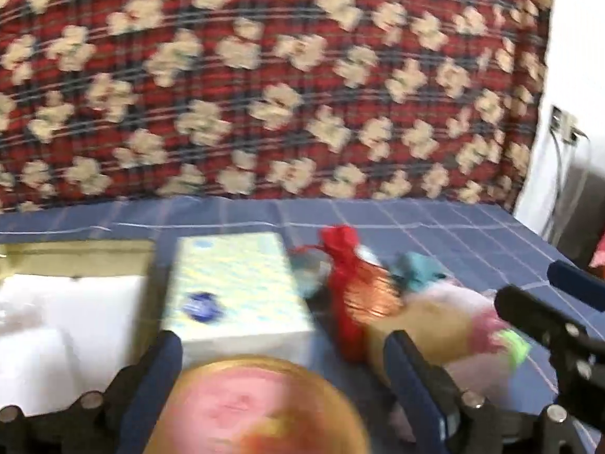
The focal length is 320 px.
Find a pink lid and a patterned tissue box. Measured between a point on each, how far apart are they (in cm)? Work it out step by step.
Pink lid: at (245, 428), depth: about 13.0 cm
Patterned tissue box: at (233, 300), depth: about 20.7 cm
Offset across the image: about 5.1 cm
Depth offset = 20.7 - 13.0 = 7.7 cm
Total distance = sqrt(offset across the image^2 + depth offset^2) = sqrt(5.1^2 + 7.7^2) = 9.2 cm
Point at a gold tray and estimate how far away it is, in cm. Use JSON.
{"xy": [68, 258], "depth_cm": 26.4}
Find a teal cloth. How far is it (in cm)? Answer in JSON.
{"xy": [414, 272], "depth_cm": 24.8}
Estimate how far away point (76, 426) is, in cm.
6.1
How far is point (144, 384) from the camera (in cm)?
8.3
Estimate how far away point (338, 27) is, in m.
0.39
